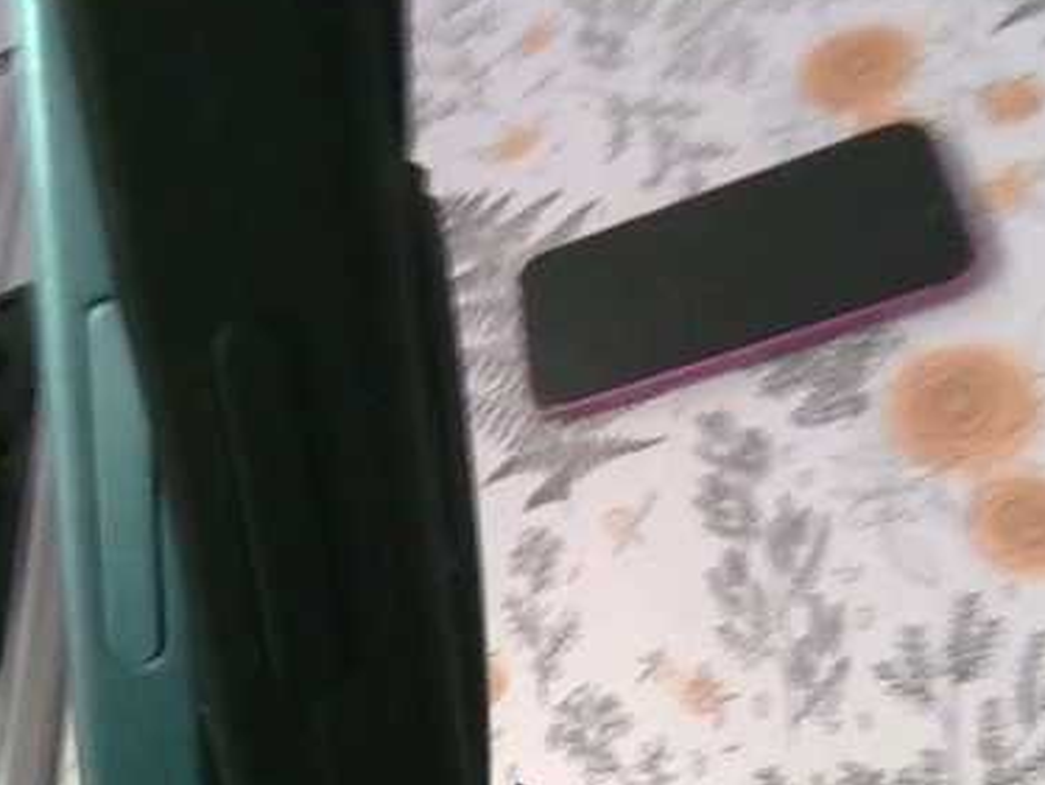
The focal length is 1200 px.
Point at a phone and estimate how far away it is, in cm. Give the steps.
Position in the image: (814, 247)
Opposite edges: (530, 349), (954, 197)
Span in the image = √((954 - 530)² + (349 - 197)²) = 450 px
True span ≈ 14.2 cm
Depth = focal length × true span / span in the image = 1200 × 14.2 / 450 = 37.9 cm
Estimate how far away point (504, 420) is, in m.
0.41
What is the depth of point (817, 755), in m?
0.31
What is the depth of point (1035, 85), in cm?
38.7
